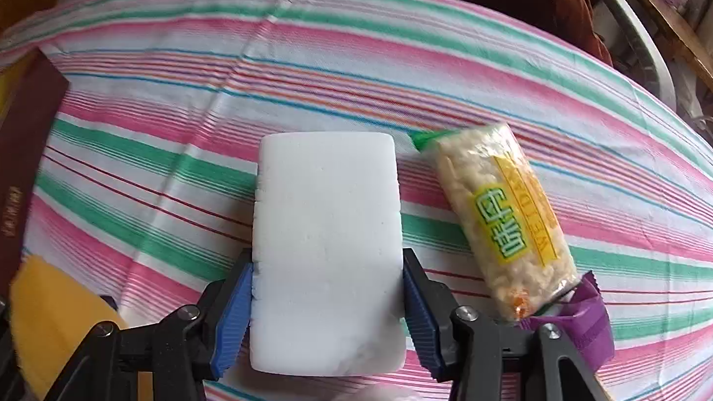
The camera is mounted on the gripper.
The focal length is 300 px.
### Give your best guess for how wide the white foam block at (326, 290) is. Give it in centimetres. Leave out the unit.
5.5

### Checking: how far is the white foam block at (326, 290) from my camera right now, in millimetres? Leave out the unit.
98

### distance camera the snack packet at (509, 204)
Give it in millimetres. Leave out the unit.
130

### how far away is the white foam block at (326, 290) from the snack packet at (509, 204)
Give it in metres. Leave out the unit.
0.099

